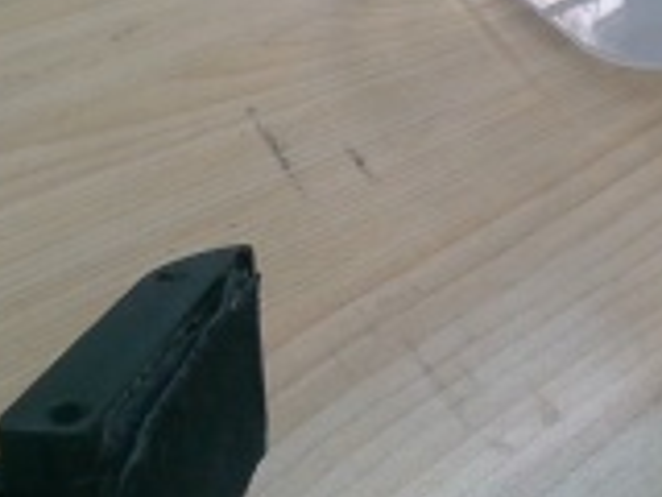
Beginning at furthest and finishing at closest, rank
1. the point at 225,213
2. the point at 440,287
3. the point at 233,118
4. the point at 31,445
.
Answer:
the point at 233,118 > the point at 225,213 > the point at 440,287 > the point at 31,445

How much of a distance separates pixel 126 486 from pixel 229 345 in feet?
0.071

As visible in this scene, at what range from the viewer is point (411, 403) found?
0.790ft

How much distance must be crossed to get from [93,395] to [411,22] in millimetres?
270

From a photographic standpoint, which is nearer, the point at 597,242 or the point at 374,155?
the point at 597,242

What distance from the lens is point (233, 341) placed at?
9.2cm

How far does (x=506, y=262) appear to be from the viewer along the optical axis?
26.3cm

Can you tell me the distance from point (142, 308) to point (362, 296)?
175 millimetres

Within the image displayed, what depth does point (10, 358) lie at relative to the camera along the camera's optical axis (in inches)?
10.13

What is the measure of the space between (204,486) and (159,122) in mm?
229

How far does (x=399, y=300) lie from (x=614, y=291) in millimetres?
63

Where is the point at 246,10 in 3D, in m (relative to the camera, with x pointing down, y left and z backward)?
(-0.085, 0.028, -0.329)

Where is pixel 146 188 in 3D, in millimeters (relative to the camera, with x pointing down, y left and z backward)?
(-18, 54, -287)

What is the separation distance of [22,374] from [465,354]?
0.386 ft

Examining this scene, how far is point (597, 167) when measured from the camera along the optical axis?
0.281 metres

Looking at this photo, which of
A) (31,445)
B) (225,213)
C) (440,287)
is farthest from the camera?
(225,213)

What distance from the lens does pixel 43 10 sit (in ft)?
1.098

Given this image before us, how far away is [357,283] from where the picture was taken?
0.862 ft

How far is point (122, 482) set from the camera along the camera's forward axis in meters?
0.071

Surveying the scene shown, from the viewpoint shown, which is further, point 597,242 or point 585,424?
point 597,242

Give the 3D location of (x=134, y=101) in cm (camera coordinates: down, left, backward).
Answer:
(-4.8, 6.2, -30.8)

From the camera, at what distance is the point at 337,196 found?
281mm

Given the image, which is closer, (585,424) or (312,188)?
(585,424)
